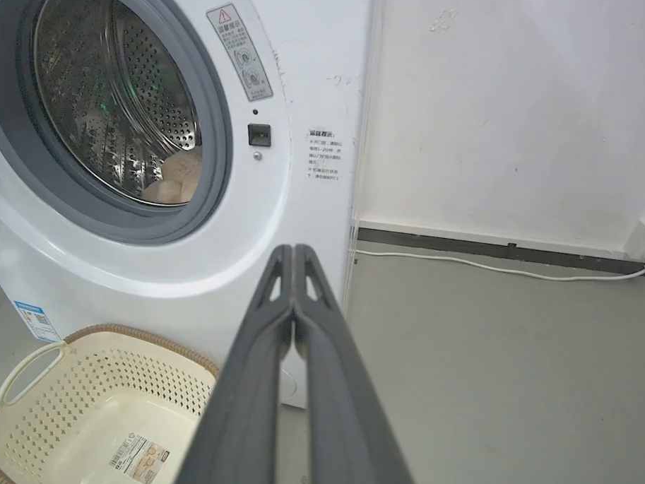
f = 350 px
Say how much deeper the surface at [444, 5] sits than the surface at [34, 400].
[a] 90.6 cm [b] 10.6 cm [c] 44.3 cm [d] 21.7 cm
[d]
What's the camera's distance to the surface at [57, 168]?
[a] 45.4 cm [b] 96.7 cm
[a]
What's the z-distance of the surface at [482, 46] from the camera?
[a] 70.7 cm [b] 31.8 cm [c] 47.4 cm
[a]
Which of these two is further from the camera: the surface at [441, 25], the surface at [644, 292]?
[a] the surface at [441, 25] [b] the surface at [644, 292]
[b]
